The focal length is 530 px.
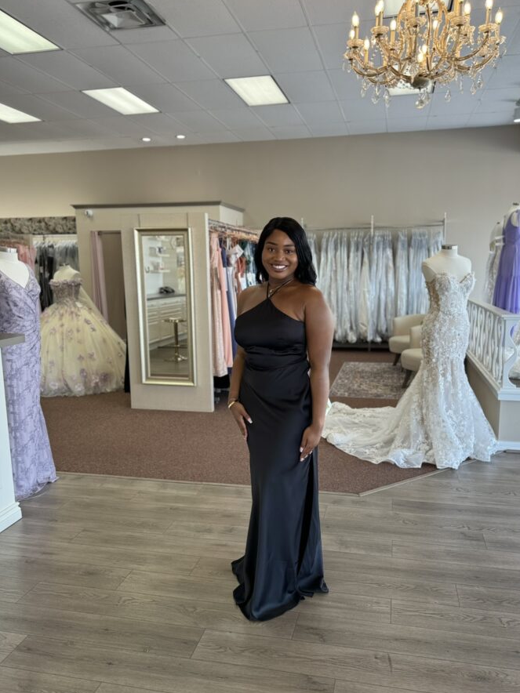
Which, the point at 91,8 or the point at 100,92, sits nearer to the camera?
the point at 91,8

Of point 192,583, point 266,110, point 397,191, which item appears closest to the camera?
point 192,583

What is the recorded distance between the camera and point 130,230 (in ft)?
16.8

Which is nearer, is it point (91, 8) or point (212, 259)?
point (91, 8)

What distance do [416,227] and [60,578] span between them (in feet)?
23.2

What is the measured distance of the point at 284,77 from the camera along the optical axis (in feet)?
17.8

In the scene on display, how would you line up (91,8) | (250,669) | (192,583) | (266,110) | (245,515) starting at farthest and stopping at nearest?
(266,110), (91,8), (245,515), (192,583), (250,669)

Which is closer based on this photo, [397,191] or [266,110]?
[266,110]

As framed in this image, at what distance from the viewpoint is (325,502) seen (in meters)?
3.19

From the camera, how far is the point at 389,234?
7.93 meters

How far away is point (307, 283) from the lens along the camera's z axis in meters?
2.06

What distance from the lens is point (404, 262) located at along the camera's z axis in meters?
7.76

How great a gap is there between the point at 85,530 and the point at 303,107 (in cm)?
556

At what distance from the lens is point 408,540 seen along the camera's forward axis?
270 centimetres

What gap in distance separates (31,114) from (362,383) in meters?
5.31

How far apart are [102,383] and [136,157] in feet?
14.6

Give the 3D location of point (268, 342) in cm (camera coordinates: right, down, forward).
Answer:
(3, -2, 201)

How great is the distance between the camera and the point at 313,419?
2069mm

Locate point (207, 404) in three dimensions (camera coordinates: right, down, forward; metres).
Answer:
(-0.52, 0.58, 5.24)

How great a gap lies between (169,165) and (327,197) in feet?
8.74

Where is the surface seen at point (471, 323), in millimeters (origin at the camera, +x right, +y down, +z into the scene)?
(2220, -241, 5455)

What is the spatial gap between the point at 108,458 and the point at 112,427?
31.8 inches

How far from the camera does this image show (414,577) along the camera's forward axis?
2.37 metres
